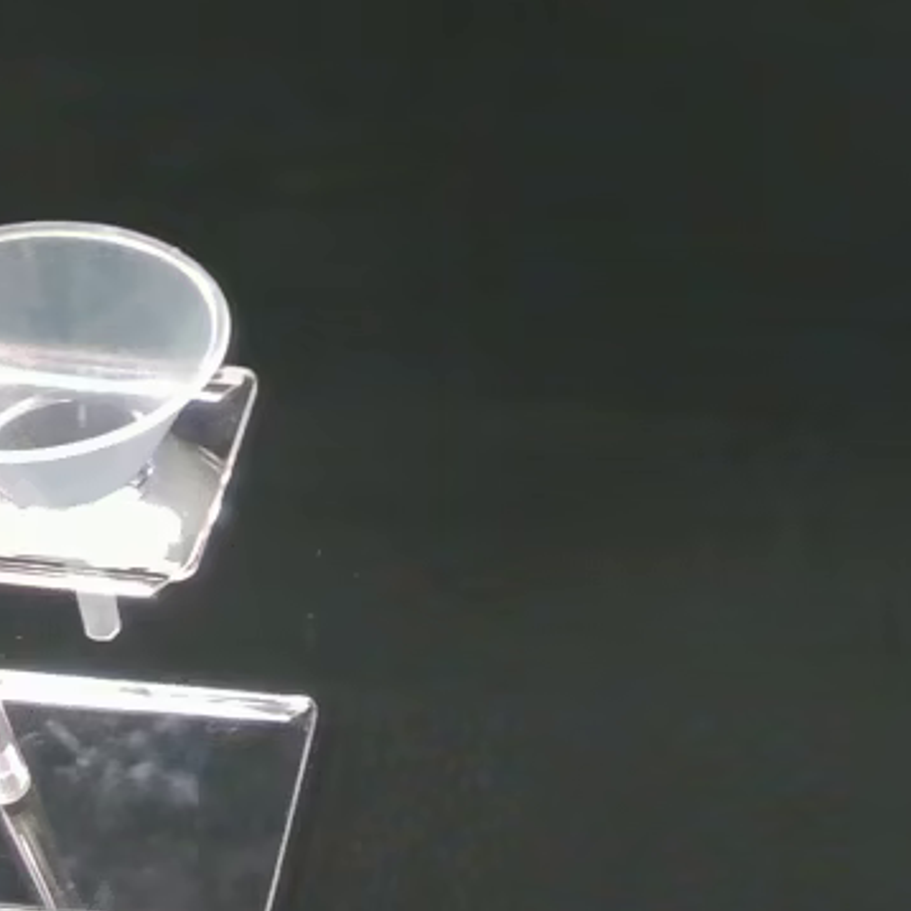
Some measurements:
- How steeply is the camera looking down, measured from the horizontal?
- 45 degrees.
